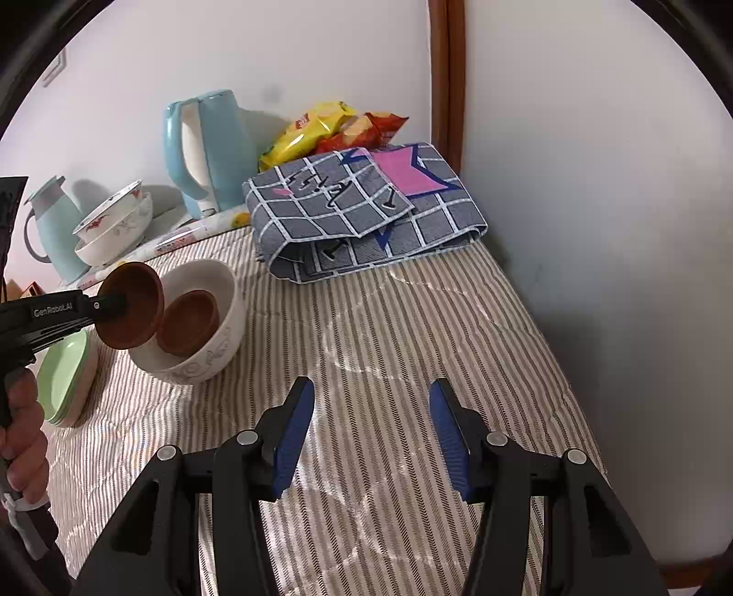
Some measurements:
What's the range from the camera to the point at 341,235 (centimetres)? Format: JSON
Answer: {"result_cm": 28}
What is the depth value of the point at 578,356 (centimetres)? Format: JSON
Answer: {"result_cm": 31}
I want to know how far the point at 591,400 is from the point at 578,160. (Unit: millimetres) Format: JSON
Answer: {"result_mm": 310}
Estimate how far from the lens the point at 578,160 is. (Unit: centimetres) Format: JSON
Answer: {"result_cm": 23}
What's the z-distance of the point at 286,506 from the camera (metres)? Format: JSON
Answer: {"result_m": 0.16}
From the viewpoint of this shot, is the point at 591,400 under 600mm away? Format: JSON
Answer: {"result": true}
